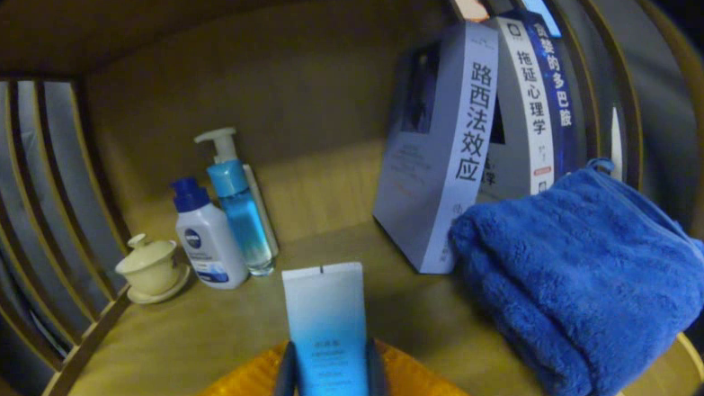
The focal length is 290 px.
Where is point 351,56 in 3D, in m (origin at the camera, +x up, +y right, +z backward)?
(0.210, 0.002, -0.338)

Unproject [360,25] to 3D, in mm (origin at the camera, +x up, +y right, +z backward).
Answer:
(262, 15, -324)

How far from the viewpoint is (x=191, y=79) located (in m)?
0.309

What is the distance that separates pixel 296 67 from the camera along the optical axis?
0.332 meters

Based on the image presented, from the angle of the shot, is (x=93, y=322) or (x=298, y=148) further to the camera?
(x=298, y=148)

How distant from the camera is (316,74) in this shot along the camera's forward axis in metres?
0.339

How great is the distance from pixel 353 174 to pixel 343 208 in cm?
5.5

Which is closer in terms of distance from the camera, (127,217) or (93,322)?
(93,322)

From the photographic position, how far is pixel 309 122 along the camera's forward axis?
35.5cm

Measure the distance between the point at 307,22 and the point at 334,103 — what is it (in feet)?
0.450

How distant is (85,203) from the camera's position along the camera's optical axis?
26.5 cm

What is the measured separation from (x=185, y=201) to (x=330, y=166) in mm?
184

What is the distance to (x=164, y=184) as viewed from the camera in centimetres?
33.9

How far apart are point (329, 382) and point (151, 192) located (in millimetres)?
367

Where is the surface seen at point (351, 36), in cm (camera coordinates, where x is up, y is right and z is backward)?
(24.2, 0.3, -32.9)

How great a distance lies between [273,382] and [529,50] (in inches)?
11.92

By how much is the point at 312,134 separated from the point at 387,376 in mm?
322

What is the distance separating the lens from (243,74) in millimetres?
322

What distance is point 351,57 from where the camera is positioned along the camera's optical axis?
0.338 meters

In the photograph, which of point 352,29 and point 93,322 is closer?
point 93,322

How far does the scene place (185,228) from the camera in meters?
0.274
